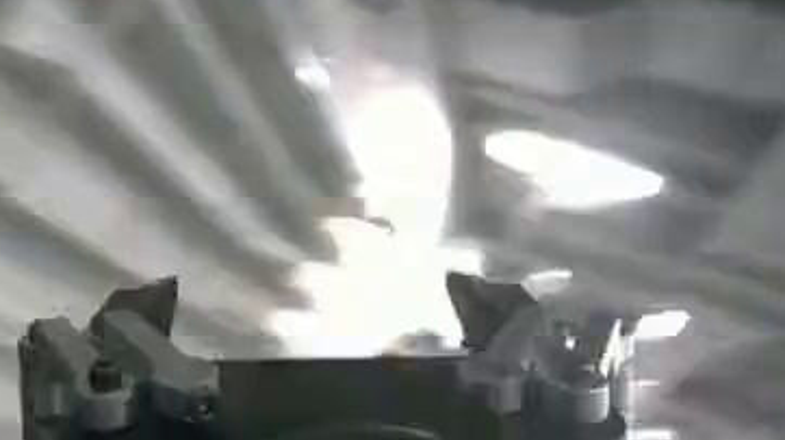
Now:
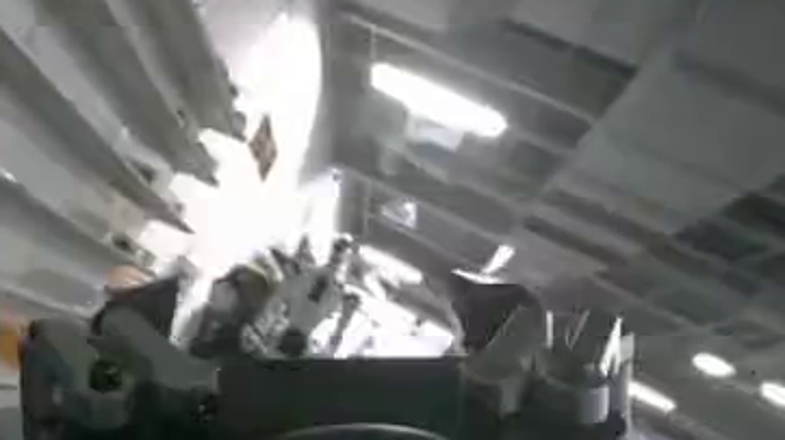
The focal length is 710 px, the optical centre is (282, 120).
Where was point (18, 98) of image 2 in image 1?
[167, 209]
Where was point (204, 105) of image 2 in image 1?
[330, 194]
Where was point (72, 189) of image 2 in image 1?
[219, 289]
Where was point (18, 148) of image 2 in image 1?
[169, 255]
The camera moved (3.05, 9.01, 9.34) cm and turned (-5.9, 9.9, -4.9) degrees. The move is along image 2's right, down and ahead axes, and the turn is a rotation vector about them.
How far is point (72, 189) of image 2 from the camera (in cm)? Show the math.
Match in image 1: (219, 289)
Lens distortion: small
With the camera's turn undone = (219, 289) rotated by (5.9, -9.9, 4.9) degrees = (83, 206)
Shift in y = 206 - 189 = 17 px
Pixels from centre = 206 - 120 = 86 px
Depth = (focal length * move down - pixels from centre * move ahead) / shift = (710 * 9.01 - 86 * 9.34) / 17 = (6397.1 - 803.24) / 17 = 5593.86 / 17 = 329.1 cm
